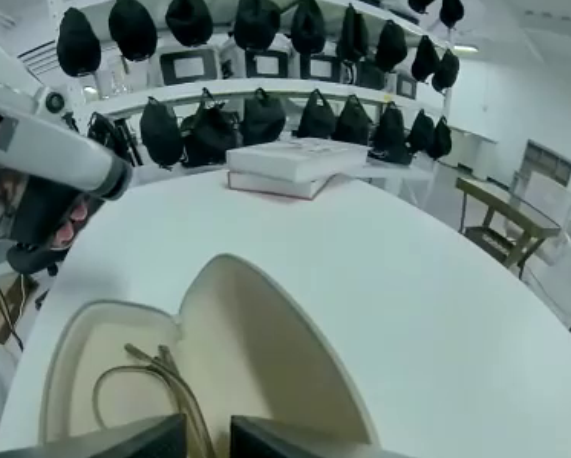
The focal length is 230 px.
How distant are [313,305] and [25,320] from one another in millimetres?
1724

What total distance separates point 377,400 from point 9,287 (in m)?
1.87

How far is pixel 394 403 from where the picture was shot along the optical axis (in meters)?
0.13

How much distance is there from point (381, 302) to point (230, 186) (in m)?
0.35

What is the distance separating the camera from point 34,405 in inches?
2.61

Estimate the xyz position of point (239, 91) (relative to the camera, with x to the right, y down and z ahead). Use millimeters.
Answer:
(-147, -540, 879)

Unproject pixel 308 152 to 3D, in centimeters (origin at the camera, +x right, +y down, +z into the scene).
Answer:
(4.2, -13.4, 42.7)

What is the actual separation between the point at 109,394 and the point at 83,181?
0.14 meters

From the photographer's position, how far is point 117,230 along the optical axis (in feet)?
1.01

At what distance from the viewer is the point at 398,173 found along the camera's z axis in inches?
60.04

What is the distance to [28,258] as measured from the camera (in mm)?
641

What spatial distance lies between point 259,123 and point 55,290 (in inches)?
34.01

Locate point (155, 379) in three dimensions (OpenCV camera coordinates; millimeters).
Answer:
(-81, 95, 110)

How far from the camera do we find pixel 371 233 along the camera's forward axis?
13.01 inches

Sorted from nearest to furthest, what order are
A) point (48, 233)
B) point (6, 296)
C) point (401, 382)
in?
point (48, 233), point (401, 382), point (6, 296)

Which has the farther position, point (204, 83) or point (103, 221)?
point (204, 83)

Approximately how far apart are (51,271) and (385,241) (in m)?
1.50

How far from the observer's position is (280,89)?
37.46 inches

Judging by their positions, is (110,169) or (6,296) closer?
(110,169)

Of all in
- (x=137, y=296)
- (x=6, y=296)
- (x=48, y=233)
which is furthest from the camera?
(x=6, y=296)

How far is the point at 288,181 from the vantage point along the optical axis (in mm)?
382

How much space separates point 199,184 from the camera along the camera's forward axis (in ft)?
1.63

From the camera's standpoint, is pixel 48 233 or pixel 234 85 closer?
pixel 48 233
